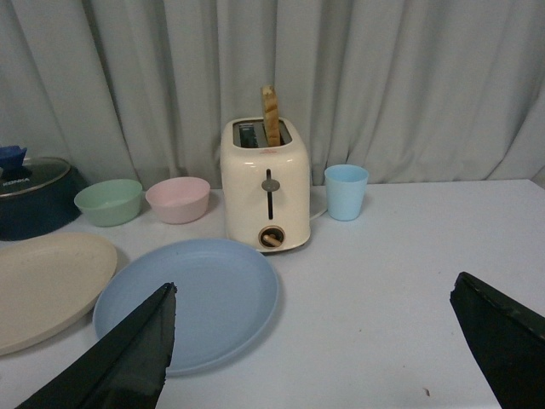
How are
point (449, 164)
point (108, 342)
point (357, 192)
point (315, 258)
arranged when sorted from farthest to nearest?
point (449, 164) > point (357, 192) > point (315, 258) > point (108, 342)

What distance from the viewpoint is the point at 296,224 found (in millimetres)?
509

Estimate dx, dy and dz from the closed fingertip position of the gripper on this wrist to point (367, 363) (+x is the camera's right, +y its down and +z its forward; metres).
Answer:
(0.097, 0.149, 0.273)

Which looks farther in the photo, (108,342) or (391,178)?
(391,178)

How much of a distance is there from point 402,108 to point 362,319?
404mm

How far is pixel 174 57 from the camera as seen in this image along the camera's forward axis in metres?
0.565

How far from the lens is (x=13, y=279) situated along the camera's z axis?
0.495 meters

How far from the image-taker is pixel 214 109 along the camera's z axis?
62.8cm

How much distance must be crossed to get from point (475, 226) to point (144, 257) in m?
0.558

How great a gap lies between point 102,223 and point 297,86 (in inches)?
16.77

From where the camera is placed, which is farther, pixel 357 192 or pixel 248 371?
pixel 357 192

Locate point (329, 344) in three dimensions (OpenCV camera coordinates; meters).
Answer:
(0.067, 0.159, 0.395)

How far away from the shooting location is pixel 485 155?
700 millimetres

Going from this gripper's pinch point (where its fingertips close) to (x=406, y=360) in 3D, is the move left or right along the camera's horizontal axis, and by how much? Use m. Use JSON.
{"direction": "right", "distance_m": 0.141}

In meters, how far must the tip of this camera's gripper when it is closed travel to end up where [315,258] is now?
0.438

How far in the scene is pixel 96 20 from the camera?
548 millimetres

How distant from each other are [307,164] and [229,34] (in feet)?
0.844

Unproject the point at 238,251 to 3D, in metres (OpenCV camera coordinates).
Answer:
(-0.051, 0.065, 0.511)

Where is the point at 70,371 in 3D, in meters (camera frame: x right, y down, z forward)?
(-0.040, 0.033, 0.067)

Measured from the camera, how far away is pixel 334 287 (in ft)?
1.557

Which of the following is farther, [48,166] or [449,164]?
[449,164]

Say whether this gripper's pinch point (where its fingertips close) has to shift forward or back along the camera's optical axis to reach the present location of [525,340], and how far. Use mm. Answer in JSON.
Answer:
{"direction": "back", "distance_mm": 27}

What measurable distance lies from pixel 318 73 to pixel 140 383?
597mm

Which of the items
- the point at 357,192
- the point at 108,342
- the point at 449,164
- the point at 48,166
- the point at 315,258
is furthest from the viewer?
the point at 449,164

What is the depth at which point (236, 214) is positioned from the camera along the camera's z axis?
1.645 feet

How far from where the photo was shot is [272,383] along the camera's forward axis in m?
0.354

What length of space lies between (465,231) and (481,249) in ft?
0.162
